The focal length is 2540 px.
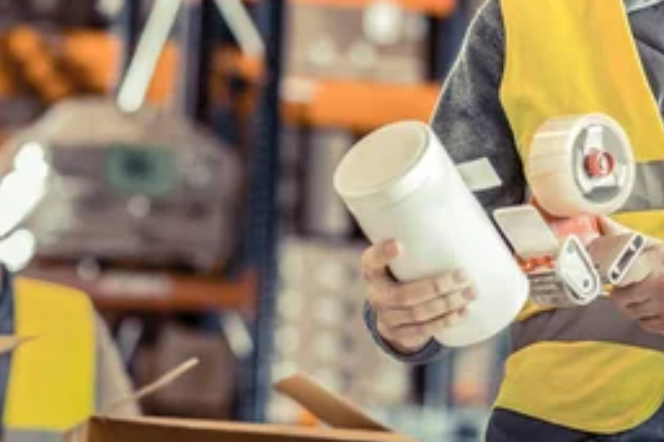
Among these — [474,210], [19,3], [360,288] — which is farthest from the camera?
[19,3]

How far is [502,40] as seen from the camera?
3.03 metres

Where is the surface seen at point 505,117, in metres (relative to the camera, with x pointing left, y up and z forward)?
(-0.21, 0.12, 3.03)

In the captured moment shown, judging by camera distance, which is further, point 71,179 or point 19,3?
point 19,3

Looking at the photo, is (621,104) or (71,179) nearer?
(621,104)

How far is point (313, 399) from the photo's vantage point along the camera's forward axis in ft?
11.7

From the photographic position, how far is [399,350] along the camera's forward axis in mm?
2811

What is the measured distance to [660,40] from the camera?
2.88 metres

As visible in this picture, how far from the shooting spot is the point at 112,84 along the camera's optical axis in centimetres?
1105

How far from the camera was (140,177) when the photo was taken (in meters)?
7.92

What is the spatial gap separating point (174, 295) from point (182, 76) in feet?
8.23

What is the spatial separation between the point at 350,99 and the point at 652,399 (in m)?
7.57

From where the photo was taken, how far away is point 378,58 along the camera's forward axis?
10.2m

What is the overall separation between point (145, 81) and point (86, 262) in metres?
2.06

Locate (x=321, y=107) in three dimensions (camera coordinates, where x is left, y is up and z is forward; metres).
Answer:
(0.04, 0.47, 10.37)

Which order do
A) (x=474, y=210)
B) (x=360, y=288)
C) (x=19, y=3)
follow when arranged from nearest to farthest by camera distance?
(x=474, y=210) → (x=360, y=288) → (x=19, y=3)

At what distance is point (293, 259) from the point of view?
932 cm

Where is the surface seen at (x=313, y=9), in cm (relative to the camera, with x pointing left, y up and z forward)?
(7, 85, 1016)

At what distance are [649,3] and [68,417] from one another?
3.06 m

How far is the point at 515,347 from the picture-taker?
2.94 meters

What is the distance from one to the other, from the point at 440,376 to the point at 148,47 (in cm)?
196

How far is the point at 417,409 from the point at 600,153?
20.6 ft

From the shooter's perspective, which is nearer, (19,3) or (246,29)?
(246,29)
